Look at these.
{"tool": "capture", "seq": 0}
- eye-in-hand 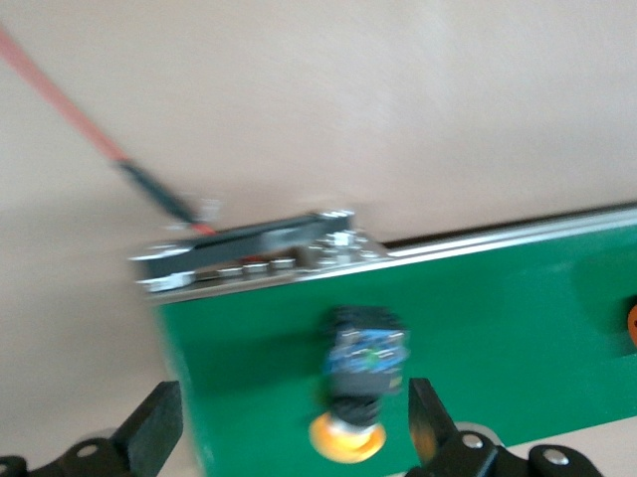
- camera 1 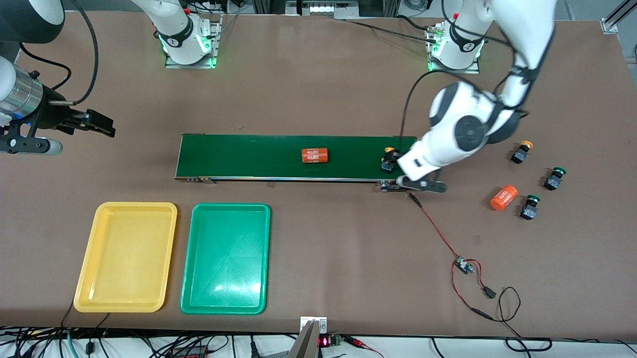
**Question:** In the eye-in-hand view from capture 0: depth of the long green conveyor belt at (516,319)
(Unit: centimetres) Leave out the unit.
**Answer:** 24.0

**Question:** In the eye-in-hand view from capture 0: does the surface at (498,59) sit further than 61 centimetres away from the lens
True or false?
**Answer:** false

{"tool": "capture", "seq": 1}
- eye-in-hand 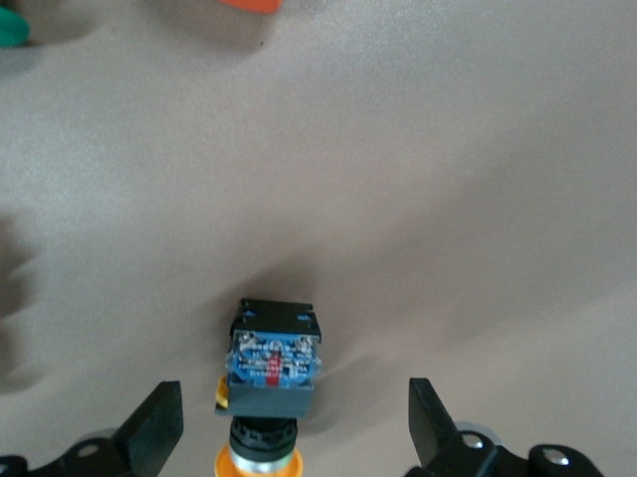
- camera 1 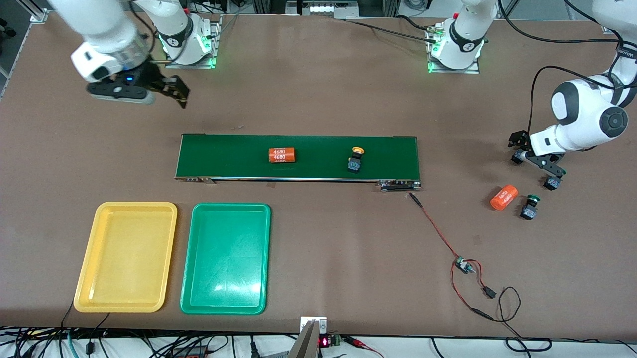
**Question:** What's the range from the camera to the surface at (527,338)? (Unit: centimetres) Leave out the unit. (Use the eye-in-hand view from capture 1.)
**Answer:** 19.3

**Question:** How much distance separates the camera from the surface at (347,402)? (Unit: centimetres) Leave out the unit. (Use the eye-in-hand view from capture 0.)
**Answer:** 21.0

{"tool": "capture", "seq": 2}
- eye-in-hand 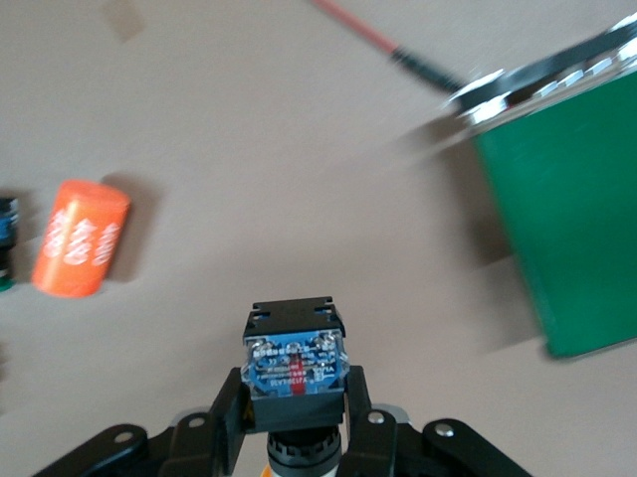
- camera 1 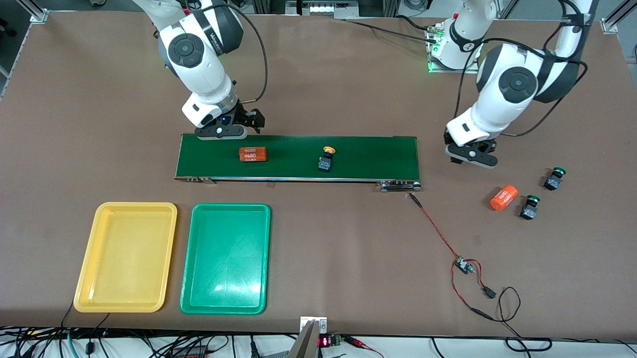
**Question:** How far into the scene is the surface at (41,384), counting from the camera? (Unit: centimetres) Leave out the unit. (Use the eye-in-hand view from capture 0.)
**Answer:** 27.5

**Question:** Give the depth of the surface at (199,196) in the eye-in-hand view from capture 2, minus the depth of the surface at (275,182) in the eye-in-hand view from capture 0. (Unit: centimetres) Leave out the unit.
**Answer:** 4.3

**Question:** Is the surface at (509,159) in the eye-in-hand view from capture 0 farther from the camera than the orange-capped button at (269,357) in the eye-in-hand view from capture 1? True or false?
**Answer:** true

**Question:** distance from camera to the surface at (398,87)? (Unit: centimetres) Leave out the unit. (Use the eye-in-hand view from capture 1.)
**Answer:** 15.2

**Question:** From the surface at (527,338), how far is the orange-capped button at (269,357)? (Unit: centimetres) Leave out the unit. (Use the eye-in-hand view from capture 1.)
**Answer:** 13.0

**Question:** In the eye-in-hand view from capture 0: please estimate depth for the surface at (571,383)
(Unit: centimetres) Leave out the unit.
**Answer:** 25.9

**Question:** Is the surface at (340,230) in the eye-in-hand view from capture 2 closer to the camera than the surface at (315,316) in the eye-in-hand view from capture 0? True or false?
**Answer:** false

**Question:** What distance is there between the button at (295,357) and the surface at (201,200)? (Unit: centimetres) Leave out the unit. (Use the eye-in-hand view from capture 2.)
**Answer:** 21.0

